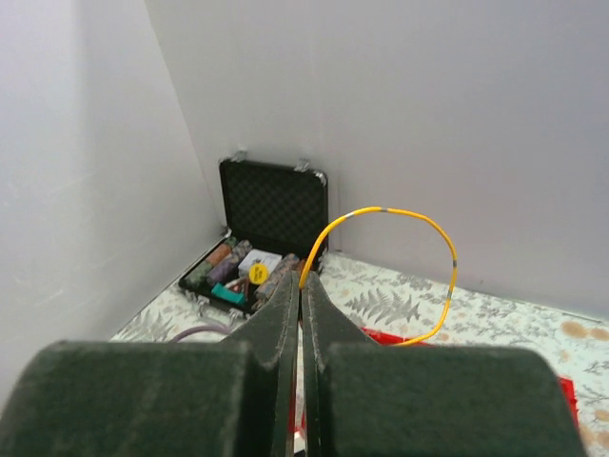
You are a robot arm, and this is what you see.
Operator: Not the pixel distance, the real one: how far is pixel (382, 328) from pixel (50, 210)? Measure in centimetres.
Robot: 68.4 cm
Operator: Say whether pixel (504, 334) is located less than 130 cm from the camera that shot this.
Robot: yes
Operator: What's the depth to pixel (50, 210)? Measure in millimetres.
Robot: 711 mm
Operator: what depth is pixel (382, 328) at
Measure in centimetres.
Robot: 74.5 cm
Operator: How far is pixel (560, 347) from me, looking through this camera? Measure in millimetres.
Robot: 655 mm
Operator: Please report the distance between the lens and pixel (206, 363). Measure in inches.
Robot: 1.3 in
